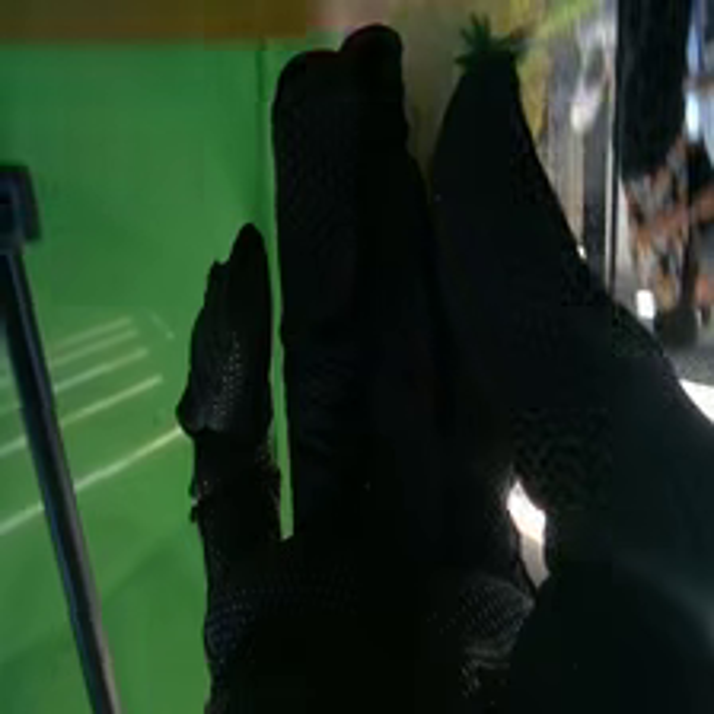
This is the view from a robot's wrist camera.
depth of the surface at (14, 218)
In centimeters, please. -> 24.8 cm
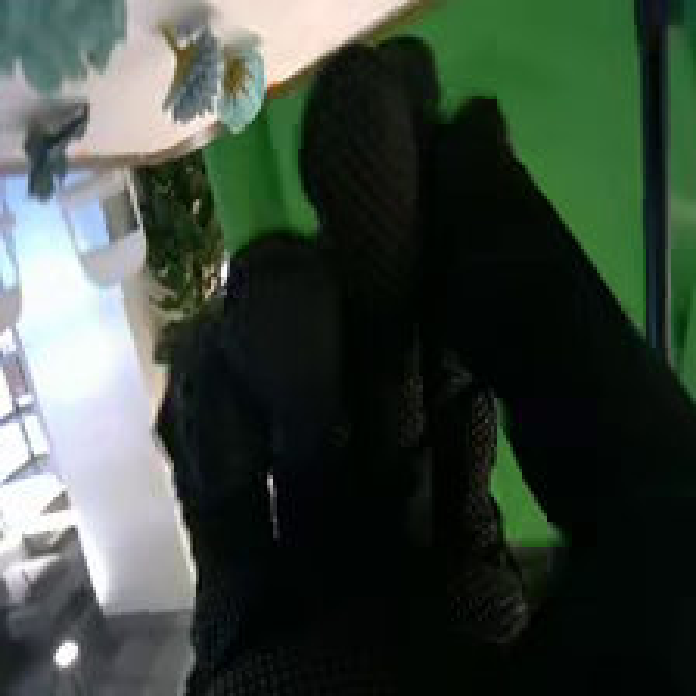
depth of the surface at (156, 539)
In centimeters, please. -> 290.5 cm
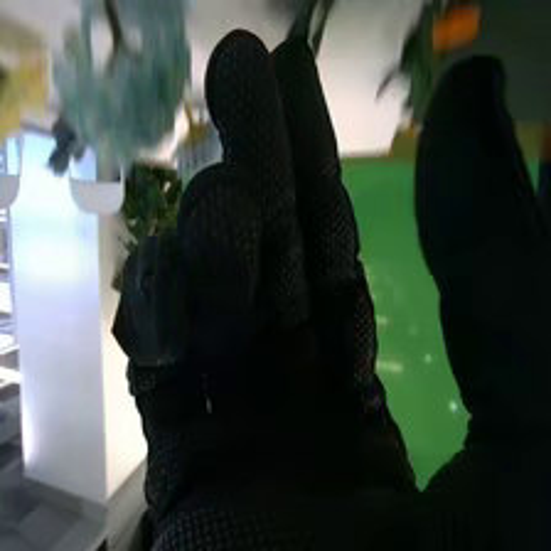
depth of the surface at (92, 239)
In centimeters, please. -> 255.9 cm
